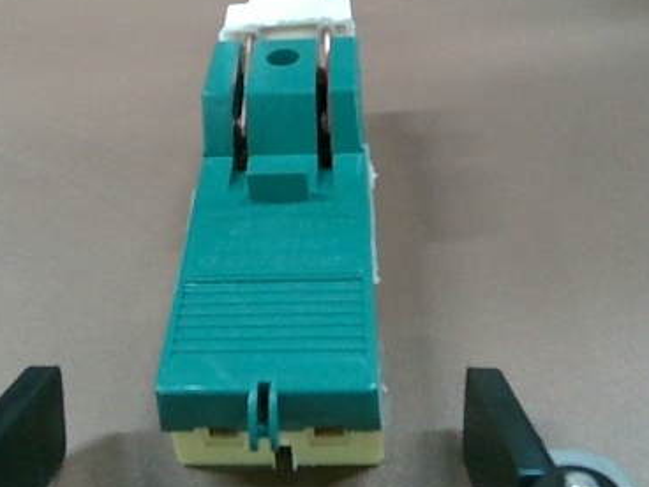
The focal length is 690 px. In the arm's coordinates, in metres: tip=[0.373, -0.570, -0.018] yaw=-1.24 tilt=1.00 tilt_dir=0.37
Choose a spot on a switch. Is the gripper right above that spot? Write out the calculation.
Switch: pixel (274, 249)
Spot straight below the gripper: (262, 409)
Gap right in the image ~ 0.006 m
Gap up in the image ~ 0.016 m
Image right, in the arm's axes = (cos(yaw), sin(yaw)) = (cos(-1.24), sin(-1.24)) = (0.325, -0.946)
Image up, in the arm's axes = (-sin(yaw), cos(yaw)) = (0.946, 0.325)
Move = gap right * image right + gap up * image up = 0.006 * (0.325, -0.946) + 0.016 * (0.946, 0.325) = (0.017, 0.000) m
Goal = tip + move = (0.373, -0.570) + (0.017, 0.000) = (0.390, -0.570) m
Length of the move = sqrt(0.017**2 + 0.000**2) = 0.017 m
Lined up (within 0.02 m)? 0.017 < 0.02, so yes
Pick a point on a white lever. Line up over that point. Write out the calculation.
White lever: pixel (288, 2)
Spot straight below the gripper: (262, 409)
Gap right in the image ~ 0.010 m
Gap up in the image ~ 0.100 m
Image right, in the arm's axes = (cos(yaw), sin(yaw)) = (cos(-1.24), sin(-1.24)) = (0.325, -0.946)
Image up, in the arm's axes = (-sin(yaw), cos(yaw)) = (0.946, 0.325)
Move = gap right * image right + gap up * image up = 0.010 * (0.325, -0.946) + 0.100 * (0.946, 0.325) = (0.098, 0.023) m
Goal = tip + move = (0.373, -0.570) + (0.098, 0.023) = (0.471, -0.547) m
Length of the move = sqrt(0.098**2 + 0.023**2) = 0.101 m
Lined up before moving (within 0.02 m)? 0.101 >= 0.02, so no
